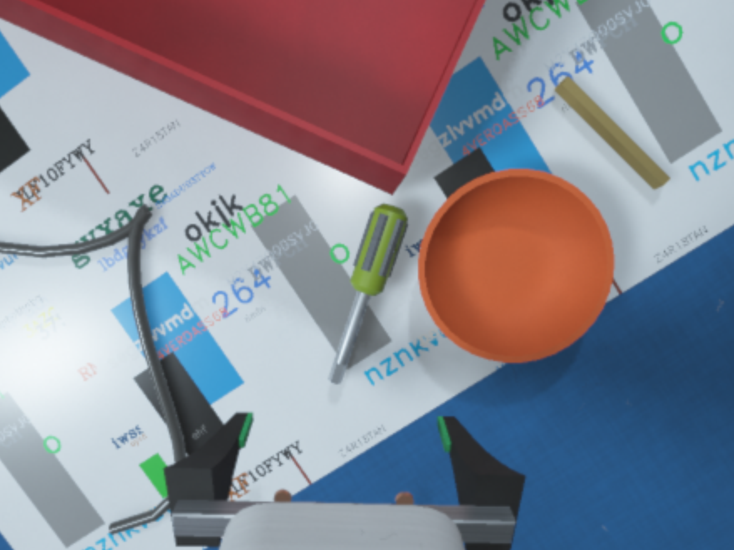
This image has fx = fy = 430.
Prompt: Please tell me the depth of the screwdriver near (x=370, y=275) as seen from the camera. (in inches) Leave out the unit.
Response: 7.5

Prompt: So how far away from us is the bowl near (x=515, y=264) in this picture in inches? Leave out the unit.
Response: 8.0

Prompt: Please report the distance between the lens and pixel (x=450, y=221). (in inches) Leave out the unit.
Response: 7.6

Prompt: does pixel (x=119, y=505) sit further than 6 in away from the lens
(Y/N)
Response: Y.

Prompt: Work out how far the screwdriver near (x=370, y=275) is from the bowl near (x=515, y=264). (in inches) Leave out the unit.
Response: 2.7

Prompt: camera to pixel (x=293, y=338) distance pls
(in inches) Leave out the unit.
Response: 8.2

Prompt: What's the straight distance from pixel (x=519, y=117) over to pixel (x=293, y=338) in inches? Leave out the unit.
Response: 5.8

